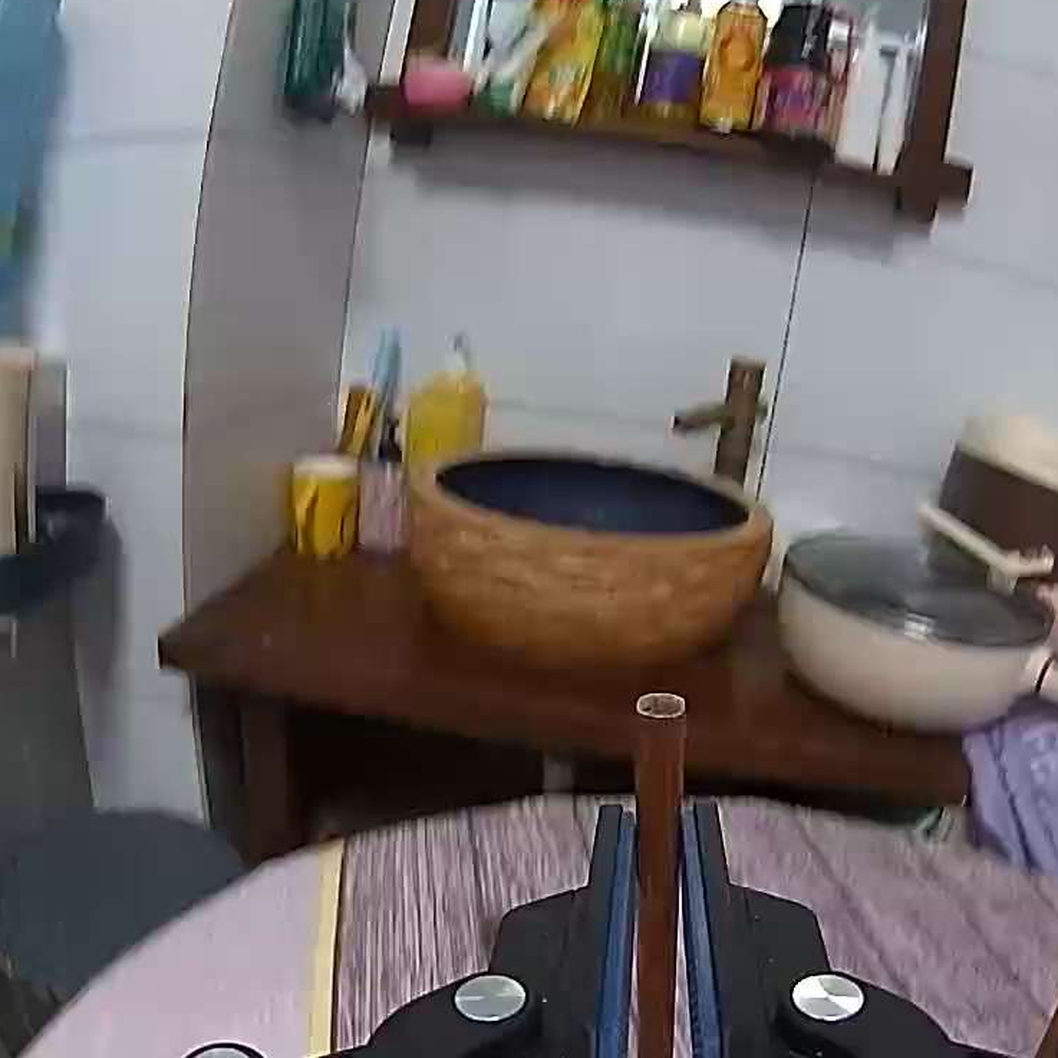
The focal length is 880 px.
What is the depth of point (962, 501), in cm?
98.7
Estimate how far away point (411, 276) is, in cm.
108.2
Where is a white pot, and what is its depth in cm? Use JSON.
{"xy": [907, 652], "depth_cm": 75.4}
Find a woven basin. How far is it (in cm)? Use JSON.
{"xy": [589, 554], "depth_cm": 75.2}
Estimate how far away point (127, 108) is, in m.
0.643
